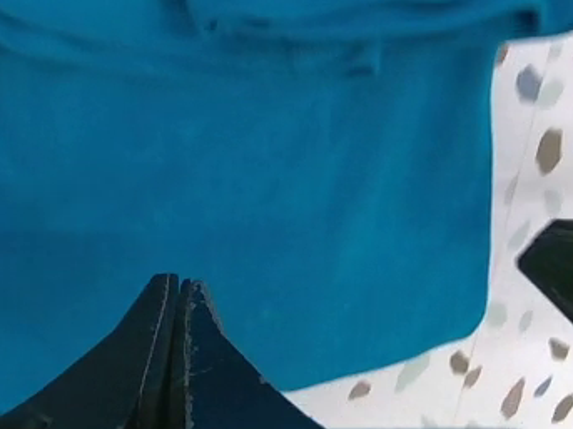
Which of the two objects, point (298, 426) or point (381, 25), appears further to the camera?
point (381, 25)

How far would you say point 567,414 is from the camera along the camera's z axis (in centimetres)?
34.5

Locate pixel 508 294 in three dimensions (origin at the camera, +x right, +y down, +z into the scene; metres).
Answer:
(0.095, 0.034, 0.295)

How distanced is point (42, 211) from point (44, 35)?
0.047 m

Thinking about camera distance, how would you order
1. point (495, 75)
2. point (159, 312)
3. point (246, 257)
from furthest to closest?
point (495, 75)
point (246, 257)
point (159, 312)

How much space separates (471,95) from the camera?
9.23 inches

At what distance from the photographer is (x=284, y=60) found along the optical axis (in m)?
0.171

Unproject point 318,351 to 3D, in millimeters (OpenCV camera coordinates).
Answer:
(10, 48, 233)

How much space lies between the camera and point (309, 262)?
0.716ft

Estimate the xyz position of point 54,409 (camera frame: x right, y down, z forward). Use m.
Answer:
(-0.027, 0.023, 0.074)

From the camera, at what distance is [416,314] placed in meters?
0.254

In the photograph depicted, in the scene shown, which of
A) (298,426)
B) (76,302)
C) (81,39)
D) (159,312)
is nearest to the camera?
(298,426)

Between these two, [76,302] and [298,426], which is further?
[76,302]

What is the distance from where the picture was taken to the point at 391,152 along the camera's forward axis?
22.1 cm

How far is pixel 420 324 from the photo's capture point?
0.257 m

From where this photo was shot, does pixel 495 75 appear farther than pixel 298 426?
Yes

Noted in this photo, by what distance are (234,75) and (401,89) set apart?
0.207 ft

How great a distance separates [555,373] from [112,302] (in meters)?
0.234

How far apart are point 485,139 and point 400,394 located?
0.367 ft

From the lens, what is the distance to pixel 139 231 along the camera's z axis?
18.4 cm

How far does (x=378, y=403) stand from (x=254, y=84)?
0.506ft

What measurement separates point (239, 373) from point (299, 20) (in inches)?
3.67

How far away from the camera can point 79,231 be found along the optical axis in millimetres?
175
